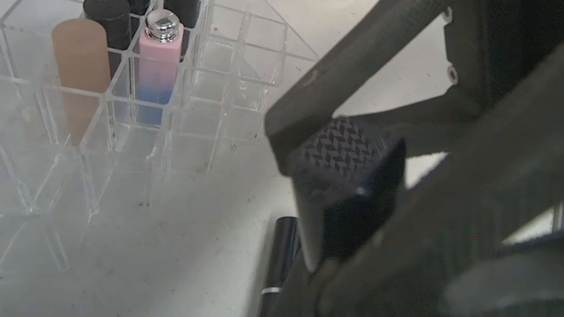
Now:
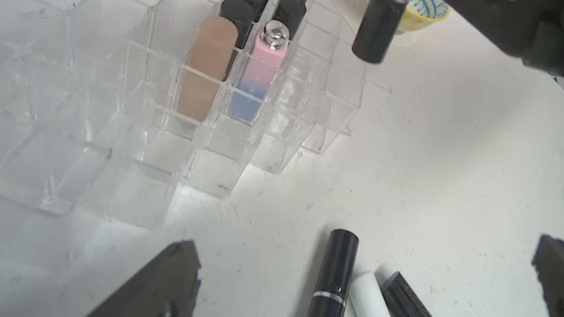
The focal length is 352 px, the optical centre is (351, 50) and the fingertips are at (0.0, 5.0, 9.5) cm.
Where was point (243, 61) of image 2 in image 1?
[130, 63]
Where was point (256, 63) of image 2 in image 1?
[148, 62]
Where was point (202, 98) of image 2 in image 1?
[85, 116]
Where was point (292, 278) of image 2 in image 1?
[239, 280]
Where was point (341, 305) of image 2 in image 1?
[291, 296]
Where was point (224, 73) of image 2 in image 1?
[107, 82]
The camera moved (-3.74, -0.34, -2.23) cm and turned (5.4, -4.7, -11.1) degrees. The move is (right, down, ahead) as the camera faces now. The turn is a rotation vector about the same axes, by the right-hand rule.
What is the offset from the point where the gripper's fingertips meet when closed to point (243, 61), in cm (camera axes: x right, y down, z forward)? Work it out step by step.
In image 1: (130, 63)
Lens distortion: small
Corrected for the turn = (130, 63) rotated by (-5.4, 4.7, 11.1) degrees = (166, 56)
Shift in x = 166 - 243 = -77 px
Pixels from centre = 166 - 351 = -185 px
Depth = (focal length * move right - pixels from centre * move ahead) / shift = (352 * (-3.74) - (-185) * (-2.23)) / (-77) = (-1316.48 - 412.55) / (-77) = -1729.03 / (-77) = 22.5 cm
Right of the camera = (x - centre x) * depth / focal length = (243 - 351) * 22.5 / 352 = -6.9 cm
Down from the camera = (y - centre y) * depth / focal length = (61 - 50) * 22.5 / 352 = 0.7 cm
Offset = (right, down, depth) - fingertips = (-6.9, 0.7, 22.5) - (0.0, 5.0, 9.5) = (-6.9, -4.3, 13.0) cm
Between the fingers? no
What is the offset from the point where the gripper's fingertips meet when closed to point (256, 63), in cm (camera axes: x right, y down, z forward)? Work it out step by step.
In image 1: (148, 62)
Lens distortion: small
Corrected for the turn = (148, 62) rotated by (-5.4, 4.7, 11.1) degrees = (183, 59)
Shift in x = 183 - 256 = -73 px
Pixels from centre = 183 - 351 = -168 px
Depth = (focal length * move right - pixels from centre * move ahead) / shift = (352 * (-3.74) - (-168) * (-2.23)) / (-73) = (-1316.48 - 374.64) / (-73) = -1691.12 / (-73) = 23.2 cm
Right of the camera = (x - centre x) * depth / focal length = (256 - 351) * 23.2 / 352 = -6.3 cm
Down from the camera = (y - centre y) * depth / focal length = (63 - 50) * 23.2 / 352 = 0.9 cm
Offset = (right, down, depth) - fingertips = (-6.3, 0.9, 23.2) - (0.0, 5.0, 9.5) = (-6.3, -4.1, 13.7) cm
Between the fingers? no
